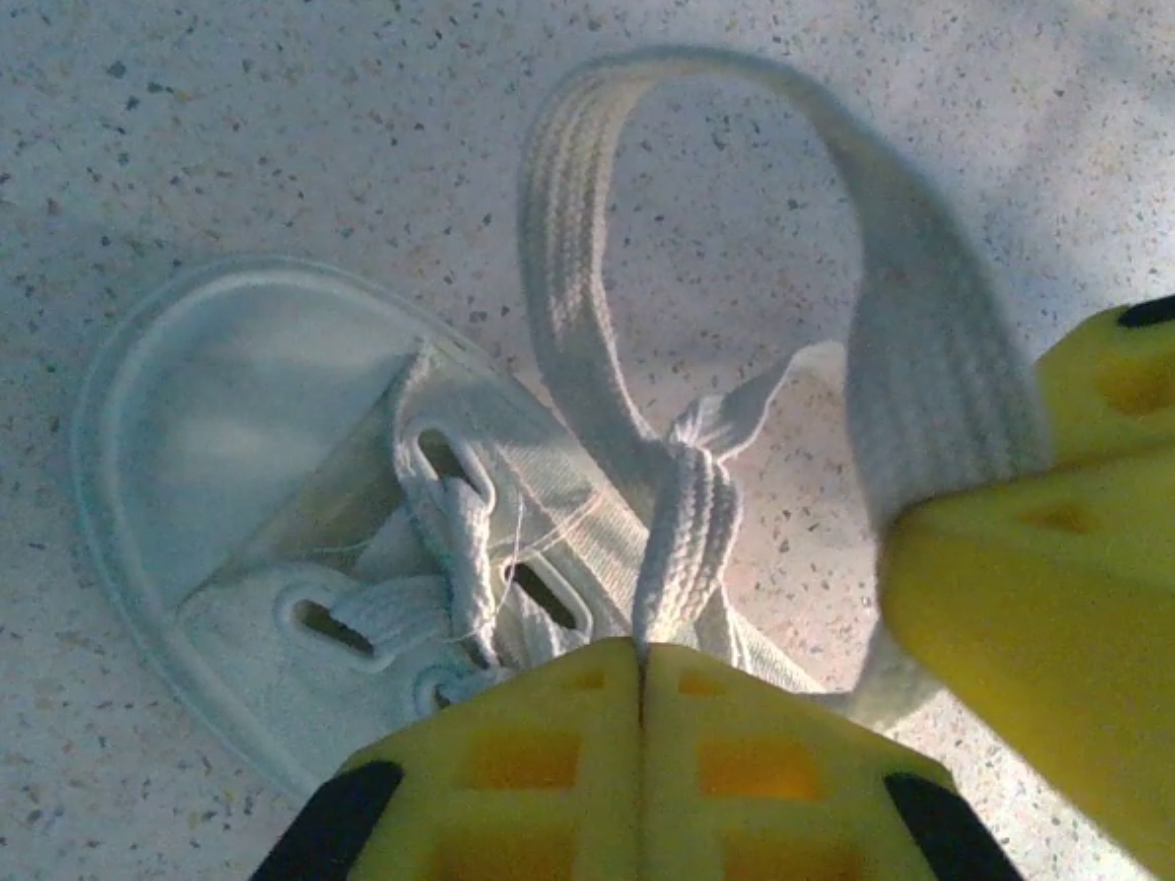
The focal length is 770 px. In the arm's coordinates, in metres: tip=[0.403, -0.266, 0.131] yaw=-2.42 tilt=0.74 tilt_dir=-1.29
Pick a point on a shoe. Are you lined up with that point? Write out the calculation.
Shoe: at (257, 448)
Where the gripper would land if it went straight down: (537, 640)
Gap right in the picture ~ -0.052 m
Gap up in the picture ~ 0.035 m
Picture right, in the arm's axes = (cos(yaw), sin(yaw)) = (cos(-2.42), sin(-2.42)) = (-0.751, -0.661)
Picture up, in the arm's axes = (-sin(yaw), cos(yaw)) = (0.661, -0.751)
Move = gap right * picture right + gap up * picture up = -0.052 * (-0.751, -0.661) + 0.035 * (0.661, -0.751) = (0.062, 0.008) m
New position = tip + move = (0.403, -0.266) + (0.062, 0.008) = (0.465, -0.258) m
Distance to move = sqrt(0.062**2 + 0.008**2) = 0.063 m
Lined up (within 0.02 m)? 0.063 >= 0.02, so no
